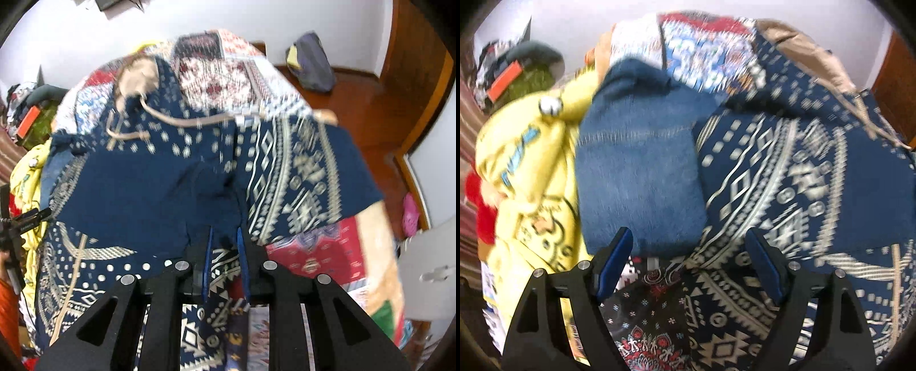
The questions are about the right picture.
Q: distance camera pixel x=664, y=267
In centimeters, please.
A: The camera is 15.5 centimetres from pixel x=664, y=267.
Q: closer to camera: pixel x=783, y=216 or pixel x=681, y=256?
A: Pixel x=783, y=216 sits closer.
Q: Estimate the distance from the camera to pixel x=612, y=125. In centimeters, please.
A: About 19.8 centimetres from the camera.
